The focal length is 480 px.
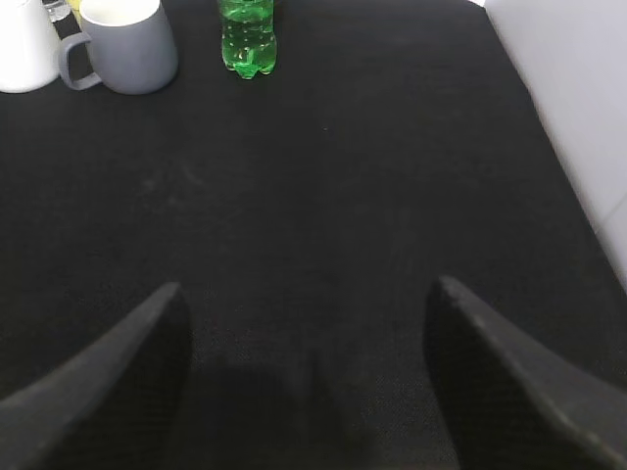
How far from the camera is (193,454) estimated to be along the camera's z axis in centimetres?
28.2

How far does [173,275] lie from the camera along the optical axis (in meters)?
0.325

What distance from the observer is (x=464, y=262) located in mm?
341

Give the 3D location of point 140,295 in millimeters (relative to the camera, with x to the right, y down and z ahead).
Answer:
(-115, 52, 318)

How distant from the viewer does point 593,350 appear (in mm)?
321

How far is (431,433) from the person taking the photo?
0.297 m

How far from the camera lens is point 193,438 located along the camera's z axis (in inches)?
11.27

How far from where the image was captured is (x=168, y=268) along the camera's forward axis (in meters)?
0.326

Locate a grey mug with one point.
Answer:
[122,44]

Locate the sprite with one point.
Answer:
(246,37)

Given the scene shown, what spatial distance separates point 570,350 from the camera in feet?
1.062

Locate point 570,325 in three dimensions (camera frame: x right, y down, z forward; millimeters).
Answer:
(171, 73, 325)
